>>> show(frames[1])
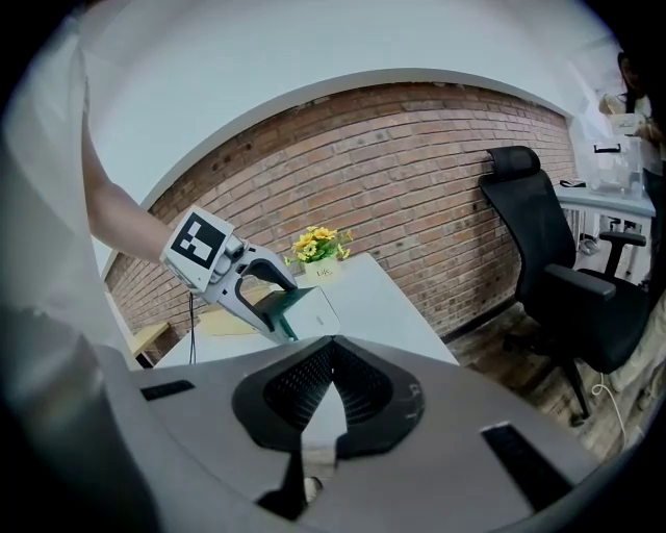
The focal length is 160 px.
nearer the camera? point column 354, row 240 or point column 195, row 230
point column 195, row 230
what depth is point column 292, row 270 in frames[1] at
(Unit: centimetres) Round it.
70 centimeters
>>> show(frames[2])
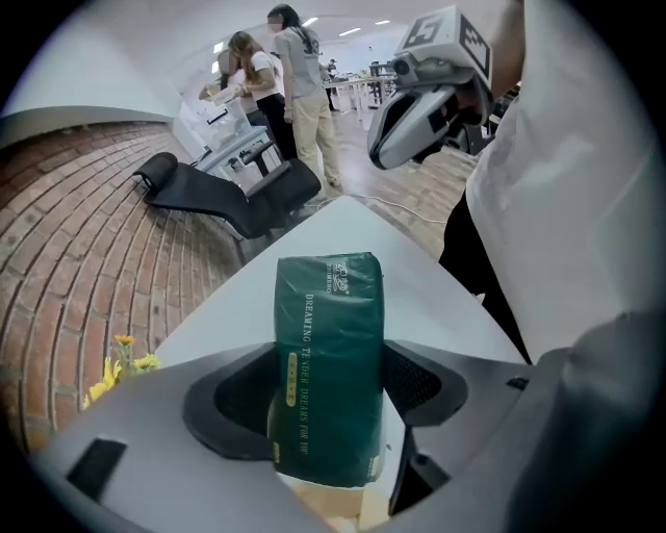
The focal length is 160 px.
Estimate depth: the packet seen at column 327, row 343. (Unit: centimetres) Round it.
9 centimeters
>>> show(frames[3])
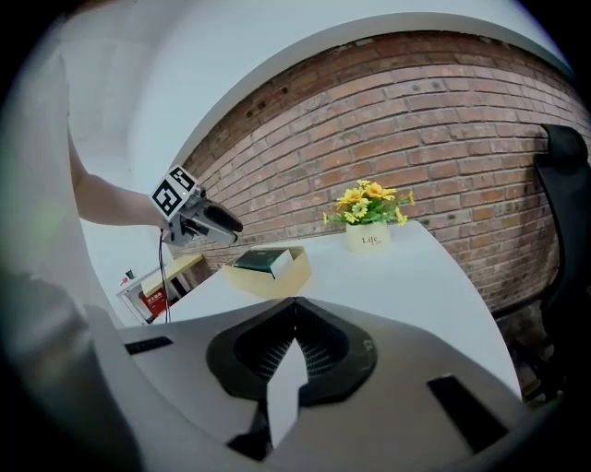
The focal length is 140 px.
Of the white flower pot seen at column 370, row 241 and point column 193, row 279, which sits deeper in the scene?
point column 193, row 279
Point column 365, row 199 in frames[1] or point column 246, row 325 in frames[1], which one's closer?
point column 246, row 325 in frames[1]
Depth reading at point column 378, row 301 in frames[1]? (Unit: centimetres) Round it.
32 centimeters
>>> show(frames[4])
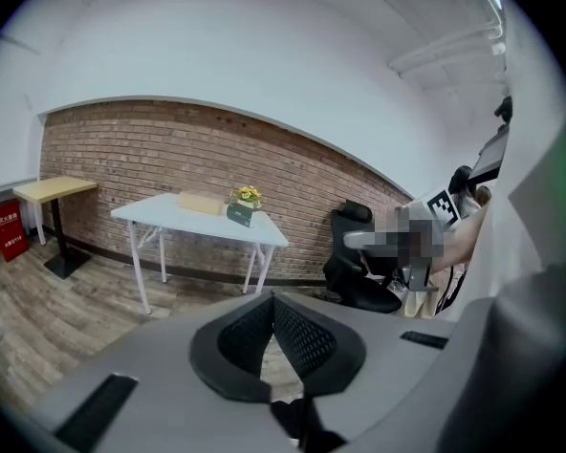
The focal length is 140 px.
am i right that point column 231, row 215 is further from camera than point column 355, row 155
no
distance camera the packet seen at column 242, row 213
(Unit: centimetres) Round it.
68 centimeters
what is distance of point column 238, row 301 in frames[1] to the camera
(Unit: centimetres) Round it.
20 centimeters
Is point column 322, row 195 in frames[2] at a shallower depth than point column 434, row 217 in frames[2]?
no
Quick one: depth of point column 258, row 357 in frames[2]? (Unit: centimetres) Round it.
8 centimeters
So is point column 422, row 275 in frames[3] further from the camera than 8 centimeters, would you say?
yes
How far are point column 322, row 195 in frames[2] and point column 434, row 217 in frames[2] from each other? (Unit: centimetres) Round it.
98 centimeters
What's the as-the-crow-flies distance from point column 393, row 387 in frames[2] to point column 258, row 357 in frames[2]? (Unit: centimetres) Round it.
8 centimeters
